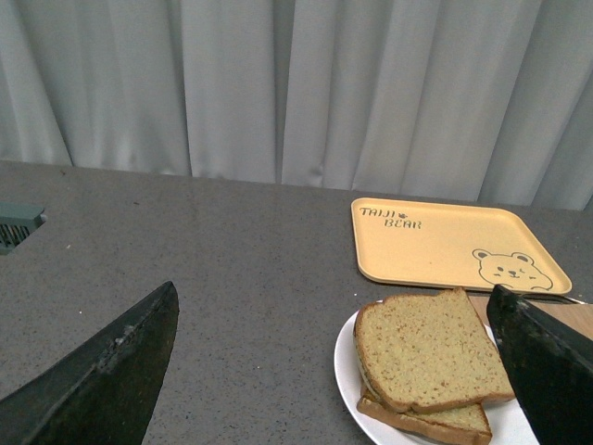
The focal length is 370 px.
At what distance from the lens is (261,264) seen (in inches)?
21.35

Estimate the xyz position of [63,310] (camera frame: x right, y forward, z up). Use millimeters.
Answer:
(-283, 447, -100)

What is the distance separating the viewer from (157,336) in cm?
8.5

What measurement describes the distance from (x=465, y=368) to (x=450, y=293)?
0.083 meters

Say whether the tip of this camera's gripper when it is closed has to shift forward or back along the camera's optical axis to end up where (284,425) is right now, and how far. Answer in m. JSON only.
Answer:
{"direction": "forward", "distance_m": 0.239}

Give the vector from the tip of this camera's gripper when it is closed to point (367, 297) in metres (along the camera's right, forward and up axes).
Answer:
(0.085, 0.392, -0.073)

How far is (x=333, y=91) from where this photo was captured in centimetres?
65.1

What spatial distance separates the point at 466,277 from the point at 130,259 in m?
0.491

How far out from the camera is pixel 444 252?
588 millimetres

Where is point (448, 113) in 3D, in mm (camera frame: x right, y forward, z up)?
(270, 649, 202)

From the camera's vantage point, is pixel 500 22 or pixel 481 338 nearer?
pixel 481 338

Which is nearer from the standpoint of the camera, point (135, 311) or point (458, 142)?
point (135, 311)

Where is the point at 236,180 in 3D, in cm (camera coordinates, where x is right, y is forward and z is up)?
(-12.3, 76.8, 9.9)

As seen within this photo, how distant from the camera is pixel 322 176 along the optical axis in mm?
747

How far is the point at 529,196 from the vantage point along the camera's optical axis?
0.732 metres

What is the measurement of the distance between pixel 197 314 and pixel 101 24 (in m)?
0.528

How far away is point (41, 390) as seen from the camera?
0.062 m

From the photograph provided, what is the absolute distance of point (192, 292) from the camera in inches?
19.04

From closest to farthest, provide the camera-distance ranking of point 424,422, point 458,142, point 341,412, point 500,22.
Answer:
point 424,422 → point 341,412 → point 500,22 → point 458,142

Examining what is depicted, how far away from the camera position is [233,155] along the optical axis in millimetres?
735

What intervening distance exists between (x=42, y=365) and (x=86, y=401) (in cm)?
40.9

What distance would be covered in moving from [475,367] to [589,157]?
0.578 m

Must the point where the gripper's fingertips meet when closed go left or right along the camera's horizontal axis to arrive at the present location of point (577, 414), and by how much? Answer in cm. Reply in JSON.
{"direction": "right", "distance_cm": 4.4}

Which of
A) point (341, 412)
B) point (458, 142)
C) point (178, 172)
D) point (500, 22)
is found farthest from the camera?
point (178, 172)

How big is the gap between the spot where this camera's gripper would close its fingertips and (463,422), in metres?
0.293

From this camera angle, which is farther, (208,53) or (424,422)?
(208,53)

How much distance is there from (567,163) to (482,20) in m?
0.336
